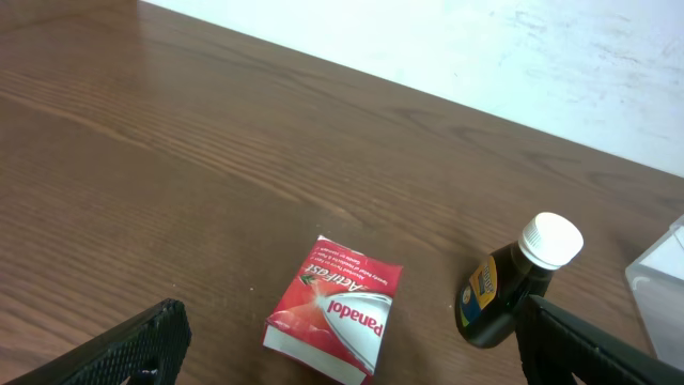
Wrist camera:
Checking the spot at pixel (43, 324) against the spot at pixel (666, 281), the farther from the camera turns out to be the spot at pixel (666, 281).
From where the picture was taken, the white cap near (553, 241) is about 20.3 cm away.
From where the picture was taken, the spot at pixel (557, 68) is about 51.9 cm away.
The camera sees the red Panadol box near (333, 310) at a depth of 22.3 cm.
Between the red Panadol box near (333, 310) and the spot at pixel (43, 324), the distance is 17.9 cm.
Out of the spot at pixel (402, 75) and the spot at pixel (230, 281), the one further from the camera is the spot at pixel (402, 75).
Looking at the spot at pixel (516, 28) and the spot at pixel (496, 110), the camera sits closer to the spot at pixel (516, 28).
